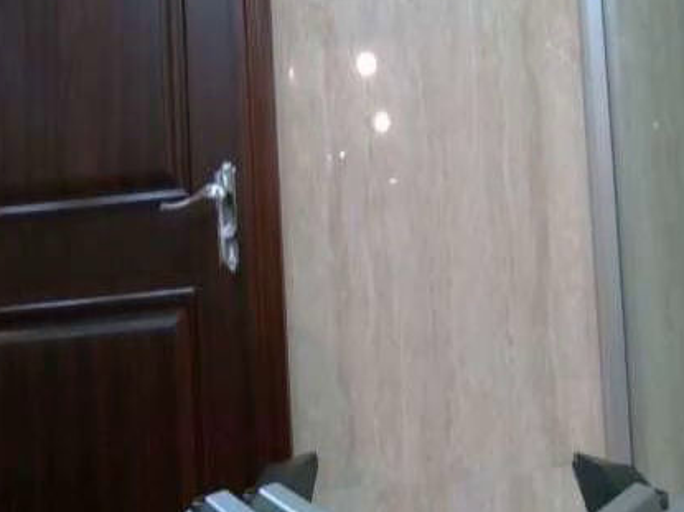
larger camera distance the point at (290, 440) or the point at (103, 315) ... point at (103, 315)
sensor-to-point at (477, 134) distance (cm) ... 85.6
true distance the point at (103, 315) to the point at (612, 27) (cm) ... 94.4
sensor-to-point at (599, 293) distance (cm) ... 79.5
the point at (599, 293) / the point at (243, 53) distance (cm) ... 64.1
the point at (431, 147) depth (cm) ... 86.6
